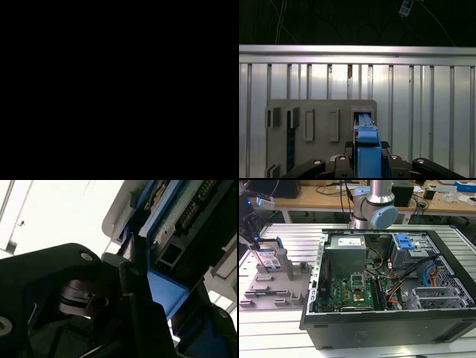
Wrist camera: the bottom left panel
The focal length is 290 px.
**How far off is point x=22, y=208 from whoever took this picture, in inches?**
11.1in

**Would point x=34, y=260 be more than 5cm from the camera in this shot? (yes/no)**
yes

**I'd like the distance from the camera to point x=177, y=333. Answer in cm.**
13.2cm

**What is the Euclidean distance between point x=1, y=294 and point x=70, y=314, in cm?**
3.6cm

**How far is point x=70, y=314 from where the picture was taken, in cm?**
10.9cm

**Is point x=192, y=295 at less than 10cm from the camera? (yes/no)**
no

